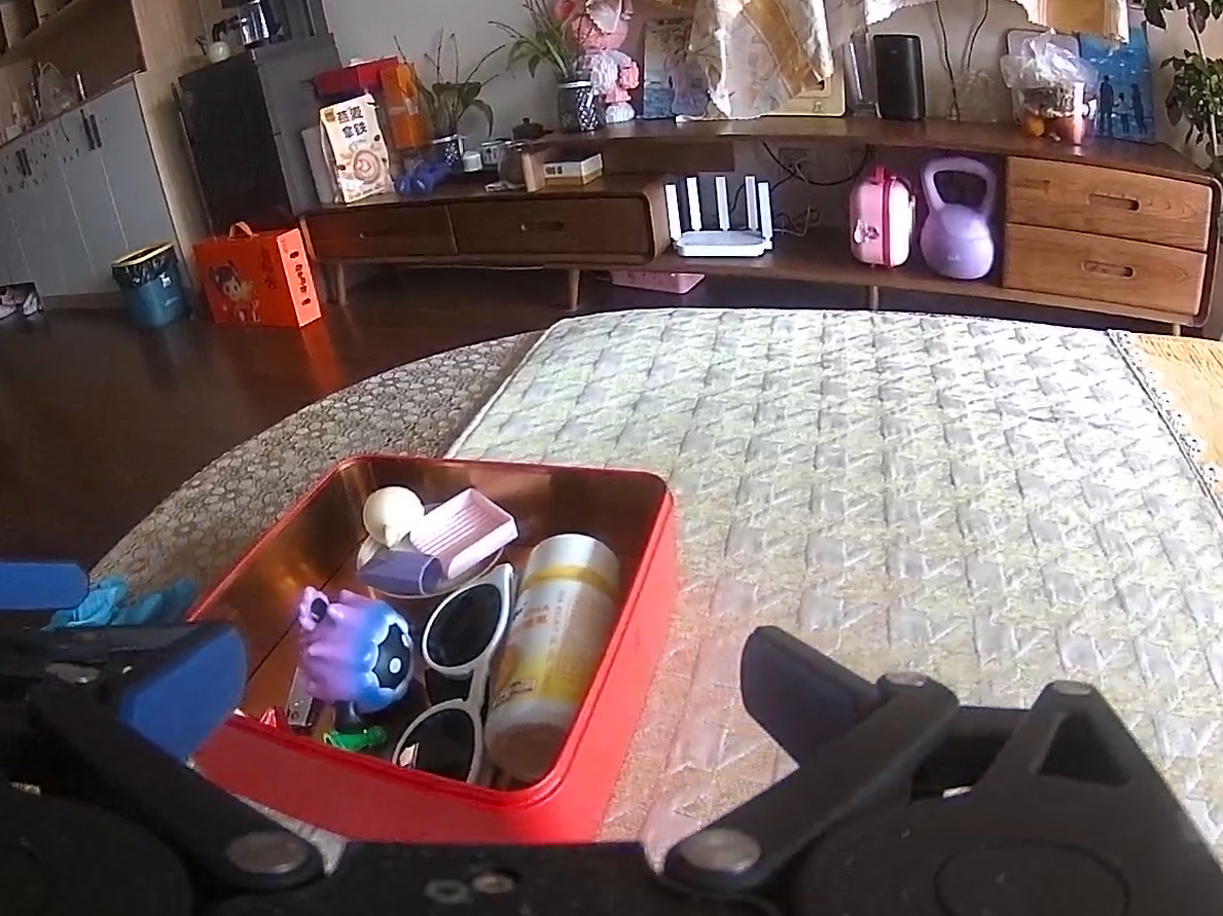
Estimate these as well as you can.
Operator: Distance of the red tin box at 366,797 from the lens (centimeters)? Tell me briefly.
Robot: The z-distance from the camera to the red tin box at 366,797 is 24 centimeters.
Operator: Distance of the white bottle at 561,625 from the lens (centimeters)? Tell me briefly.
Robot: The z-distance from the camera to the white bottle at 561,625 is 29 centimeters.
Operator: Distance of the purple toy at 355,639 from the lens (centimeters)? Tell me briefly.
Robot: The z-distance from the camera to the purple toy at 355,639 is 30 centimeters.
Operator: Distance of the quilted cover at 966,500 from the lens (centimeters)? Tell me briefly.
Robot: The z-distance from the camera to the quilted cover at 966,500 is 38 centimeters.
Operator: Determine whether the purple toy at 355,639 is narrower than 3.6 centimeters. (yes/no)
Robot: no
